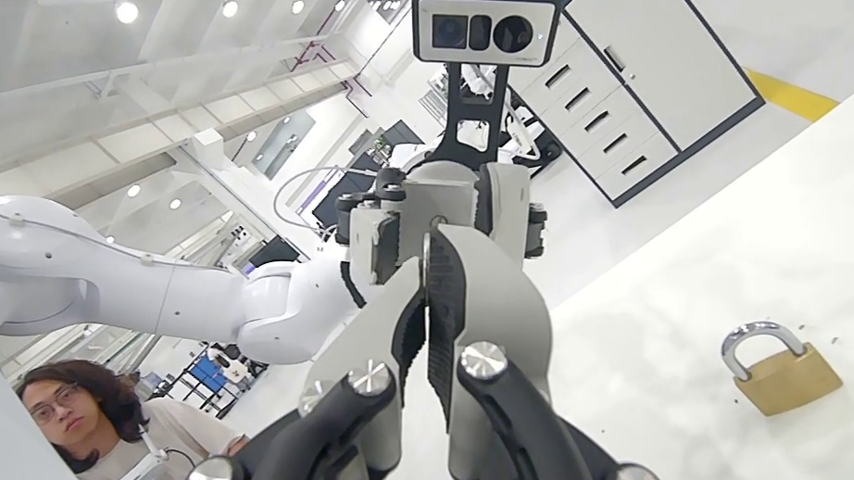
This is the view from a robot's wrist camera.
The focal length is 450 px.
Measure the width of the lock from the image.
Answer: Something like 4.1 cm.
Distance of the lock from the lens?
Answer: 23.3 cm.
